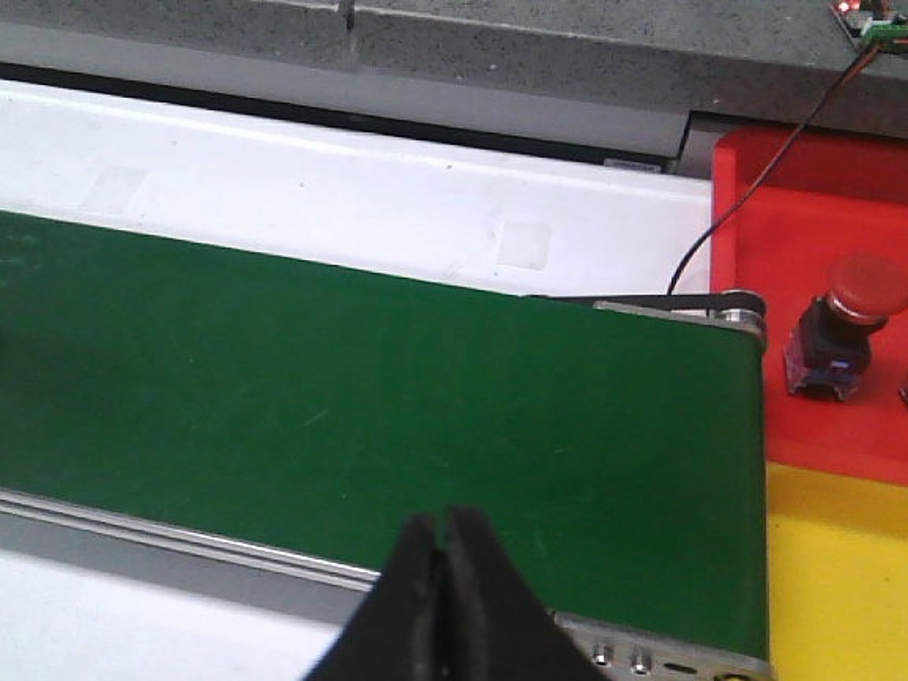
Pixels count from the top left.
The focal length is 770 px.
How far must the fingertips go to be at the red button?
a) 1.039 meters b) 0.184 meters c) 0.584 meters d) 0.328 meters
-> d
